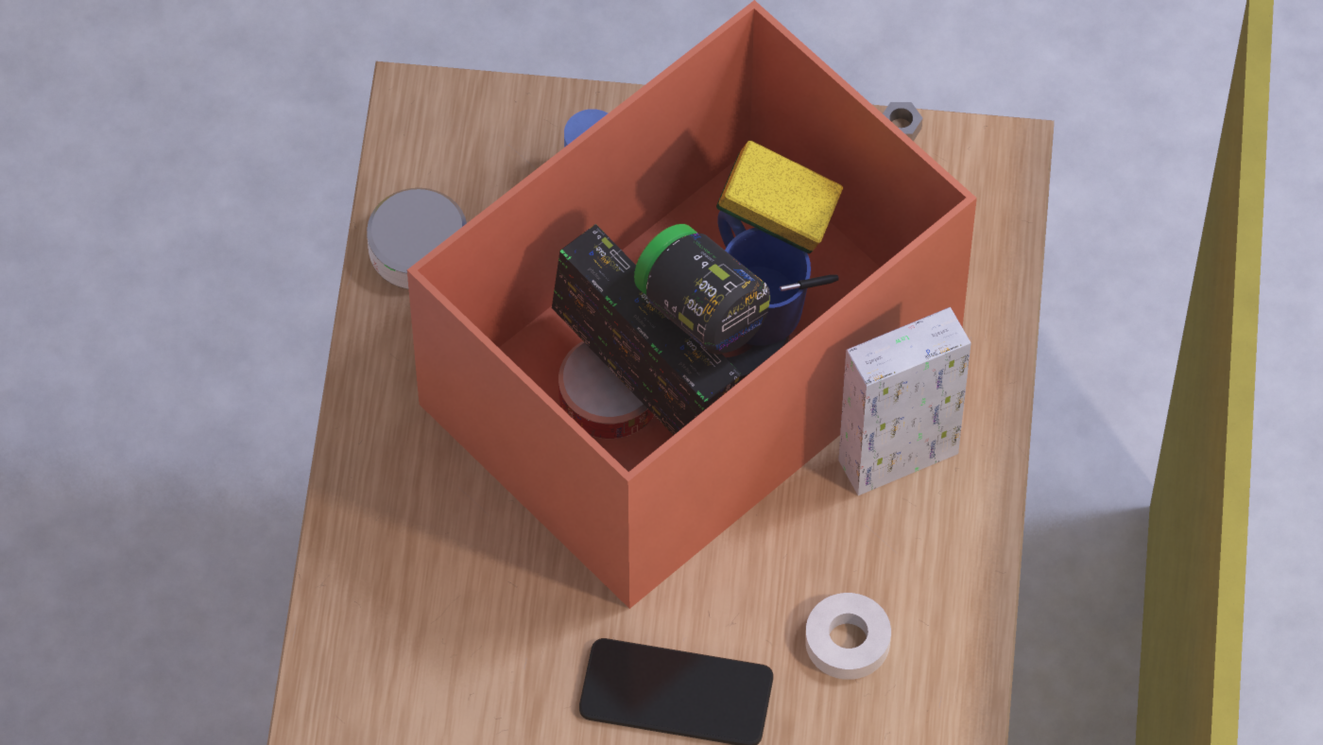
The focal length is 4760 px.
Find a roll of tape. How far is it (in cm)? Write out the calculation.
Pixel: (837, 655)
Endpoints: (848, 593), (848, 679)
Size in the image = 679 − 593 = 86 px
Real size ≈ 7.3 cm
Distance = focal length × real size ÷ size in the image = 4760 × 7.3 ÷ 86 = 404.0 cm
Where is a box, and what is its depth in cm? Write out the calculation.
Pixel: (636, 333)
Endpoints: (559, 252), (709, 406)
Size in the image = √((709 − 559)² + (406 − 252)²) = 215 px
Real size ≈ 18.1 cm
Distance = focal length × real size ÷ size in the image = 4760 × 18.1 ÷ 215 = 400.7 cm
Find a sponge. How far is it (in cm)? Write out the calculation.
Pixel: (780, 197)
Endpoints: (731, 173), (828, 220)
Size in the image = √((828 − 731)² + (220 − 173)²) = 108 px
Real size ≈ 8.9 cm
Distance = focal length × real size ÷ size in the image = 4760 × 8.9 ÷ 108 = 392.3 cm
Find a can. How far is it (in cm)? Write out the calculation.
Pixel: (409, 230)
Endpoints: (374, 267), (440, 193)
Size in the image = √((440 − 374)² + (267 − 193)²) = 99 px
Real size ≈ 8.7 cm
Distance = focal length × real size ÷ size in the image = 4760 × 8.7 ÷ 99 = 418.3 cm
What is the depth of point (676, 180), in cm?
403.4
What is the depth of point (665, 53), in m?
4.997
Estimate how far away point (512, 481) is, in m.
3.917
